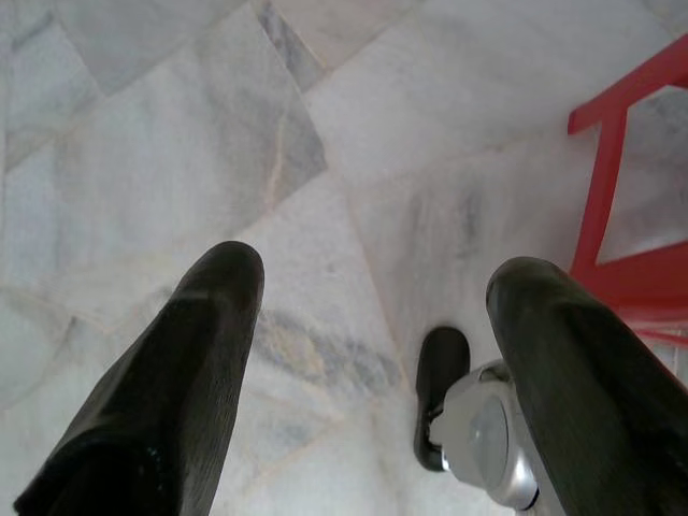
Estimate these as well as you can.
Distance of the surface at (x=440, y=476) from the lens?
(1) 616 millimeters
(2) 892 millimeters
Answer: (1) 616 millimeters
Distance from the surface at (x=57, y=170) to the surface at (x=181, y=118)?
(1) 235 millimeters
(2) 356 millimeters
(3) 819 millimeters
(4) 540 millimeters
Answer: (1) 235 millimeters
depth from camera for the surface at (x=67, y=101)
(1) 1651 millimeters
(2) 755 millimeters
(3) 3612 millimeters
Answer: (2) 755 millimeters
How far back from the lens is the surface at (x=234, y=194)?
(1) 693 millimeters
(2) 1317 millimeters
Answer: (1) 693 millimeters
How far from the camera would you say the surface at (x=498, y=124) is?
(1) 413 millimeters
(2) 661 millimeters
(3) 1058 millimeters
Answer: (2) 661 millimeters
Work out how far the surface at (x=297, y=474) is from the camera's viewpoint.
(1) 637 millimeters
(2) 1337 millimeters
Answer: (1) 637 millimeters
